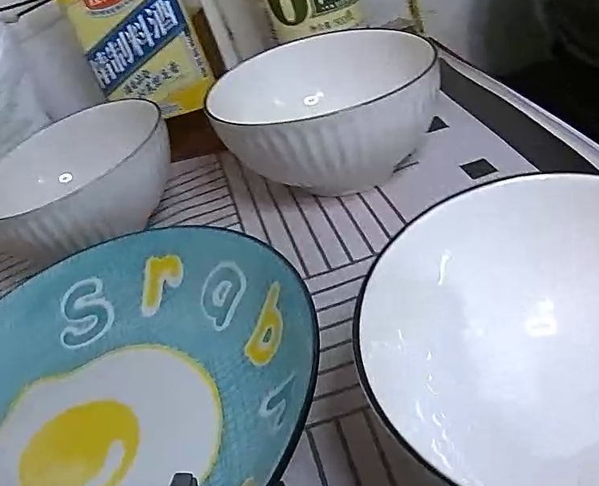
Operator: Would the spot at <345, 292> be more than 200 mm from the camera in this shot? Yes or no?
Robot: Yes.
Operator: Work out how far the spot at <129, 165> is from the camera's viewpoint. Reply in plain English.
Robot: Around 275 mm.
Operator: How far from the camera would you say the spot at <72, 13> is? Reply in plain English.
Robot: It's roughly 333 mm from the lens.
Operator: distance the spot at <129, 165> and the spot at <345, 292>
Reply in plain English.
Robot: About 118 mm.
